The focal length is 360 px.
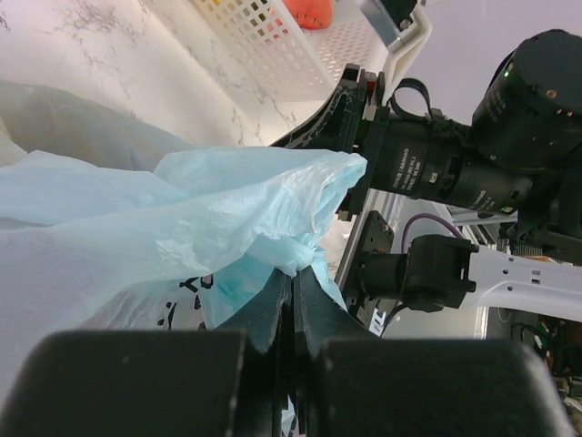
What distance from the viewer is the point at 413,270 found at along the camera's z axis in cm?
42.5

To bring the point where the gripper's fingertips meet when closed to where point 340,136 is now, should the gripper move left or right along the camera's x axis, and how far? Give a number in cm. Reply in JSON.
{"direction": "right", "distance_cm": 3.0}

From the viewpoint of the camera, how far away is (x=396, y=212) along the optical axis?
1.991 ft

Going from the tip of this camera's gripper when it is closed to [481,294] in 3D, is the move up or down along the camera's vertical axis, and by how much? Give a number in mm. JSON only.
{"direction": "down", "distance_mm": 63}

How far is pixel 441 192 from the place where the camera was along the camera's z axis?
0.245 metres

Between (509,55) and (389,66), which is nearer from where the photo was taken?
(509,55)

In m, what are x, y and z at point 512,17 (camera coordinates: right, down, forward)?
(0.280, -0.262, 0.457)

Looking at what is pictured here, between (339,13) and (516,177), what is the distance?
0.382 meters

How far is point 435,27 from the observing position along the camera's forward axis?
50.4 centimetres

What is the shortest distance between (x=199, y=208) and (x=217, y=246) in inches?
0.60

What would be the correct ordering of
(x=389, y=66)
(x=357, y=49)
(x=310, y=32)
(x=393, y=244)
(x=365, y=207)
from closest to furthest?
(x=389, y=66), (x=357, y=49), (x=310, y=32), (x=365, y=207), (x=393, y=244)

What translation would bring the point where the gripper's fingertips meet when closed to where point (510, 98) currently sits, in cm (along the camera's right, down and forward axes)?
(11.2, -8.1, 3.2)

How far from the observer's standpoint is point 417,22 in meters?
0.199

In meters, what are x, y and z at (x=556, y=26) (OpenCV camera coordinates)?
(0.328, -0.243, 0.444)

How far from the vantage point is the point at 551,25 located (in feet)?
1.460

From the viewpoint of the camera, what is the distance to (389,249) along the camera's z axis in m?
0.567

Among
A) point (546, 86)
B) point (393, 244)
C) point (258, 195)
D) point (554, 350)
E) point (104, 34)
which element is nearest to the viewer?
point (258, 195)

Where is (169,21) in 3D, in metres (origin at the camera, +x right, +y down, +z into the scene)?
(-0.119, -0.186, 0.331)

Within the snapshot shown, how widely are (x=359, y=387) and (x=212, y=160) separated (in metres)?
0.127

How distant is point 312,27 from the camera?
472 mm

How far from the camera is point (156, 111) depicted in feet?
1.029

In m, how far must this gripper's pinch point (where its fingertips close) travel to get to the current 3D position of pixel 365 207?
0.412

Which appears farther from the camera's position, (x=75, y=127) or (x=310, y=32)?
(x=310, y=32)

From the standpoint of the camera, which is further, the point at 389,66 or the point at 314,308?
the point at 389,66

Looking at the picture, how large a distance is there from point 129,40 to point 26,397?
1.118 ft

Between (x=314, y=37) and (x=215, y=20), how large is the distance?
0.177 meters
